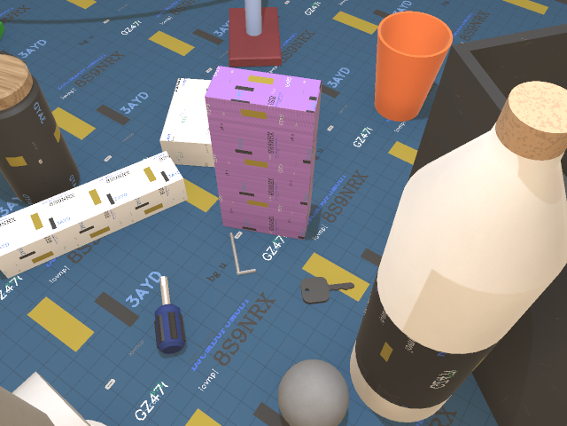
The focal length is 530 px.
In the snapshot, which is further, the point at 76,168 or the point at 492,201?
the point at 76,168

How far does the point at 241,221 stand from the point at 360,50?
0.328 meters

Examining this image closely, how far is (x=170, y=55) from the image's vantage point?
712 mm

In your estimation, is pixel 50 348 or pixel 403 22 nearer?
pixel 50 348

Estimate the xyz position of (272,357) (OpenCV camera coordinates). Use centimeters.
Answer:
(-1.0, 12.8, 47.4)

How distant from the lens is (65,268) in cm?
52.3

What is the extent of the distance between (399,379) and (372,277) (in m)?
0.158

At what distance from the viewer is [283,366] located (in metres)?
0.469

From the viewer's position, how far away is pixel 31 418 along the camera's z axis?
0.239 metres

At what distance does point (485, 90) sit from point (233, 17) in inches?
18.62

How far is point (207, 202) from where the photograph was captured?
57.1cm

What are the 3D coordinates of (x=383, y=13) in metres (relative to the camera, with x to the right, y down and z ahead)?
(0.144, -0.288, 0.772)

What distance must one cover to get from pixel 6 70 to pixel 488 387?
49.3 cm

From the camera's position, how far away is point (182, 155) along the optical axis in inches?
23.16

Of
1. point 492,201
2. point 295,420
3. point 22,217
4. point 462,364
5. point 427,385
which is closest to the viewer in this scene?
point 492,201

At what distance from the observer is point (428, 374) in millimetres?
348

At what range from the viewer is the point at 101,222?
1.728 ft
